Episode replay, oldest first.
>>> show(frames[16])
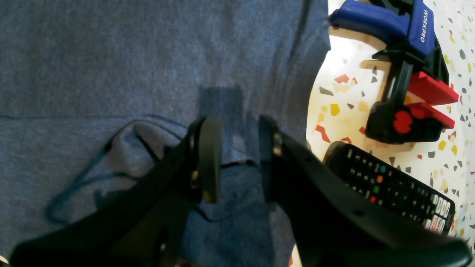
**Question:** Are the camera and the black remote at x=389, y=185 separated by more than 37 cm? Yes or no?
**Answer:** no

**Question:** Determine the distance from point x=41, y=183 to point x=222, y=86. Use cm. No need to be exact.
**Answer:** ~15 cm

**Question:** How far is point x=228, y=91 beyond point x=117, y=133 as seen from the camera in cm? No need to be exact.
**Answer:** ~3 cm

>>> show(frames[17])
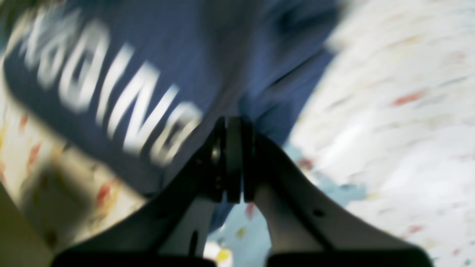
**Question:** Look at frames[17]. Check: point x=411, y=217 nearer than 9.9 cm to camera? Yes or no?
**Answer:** no

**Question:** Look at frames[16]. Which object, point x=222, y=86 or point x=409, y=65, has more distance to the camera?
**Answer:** point x=409, y=65

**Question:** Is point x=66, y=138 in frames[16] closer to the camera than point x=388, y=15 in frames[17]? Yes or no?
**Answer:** yes

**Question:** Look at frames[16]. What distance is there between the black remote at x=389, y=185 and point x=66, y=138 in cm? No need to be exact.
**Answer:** ~27 cm

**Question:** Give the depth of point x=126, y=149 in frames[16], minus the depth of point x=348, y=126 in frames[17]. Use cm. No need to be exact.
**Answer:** -4 cm

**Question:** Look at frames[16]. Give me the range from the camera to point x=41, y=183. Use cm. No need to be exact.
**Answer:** ~14 cm

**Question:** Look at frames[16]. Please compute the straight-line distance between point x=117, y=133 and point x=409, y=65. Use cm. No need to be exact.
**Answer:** ~28 cm

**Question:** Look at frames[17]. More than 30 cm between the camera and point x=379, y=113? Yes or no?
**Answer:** no

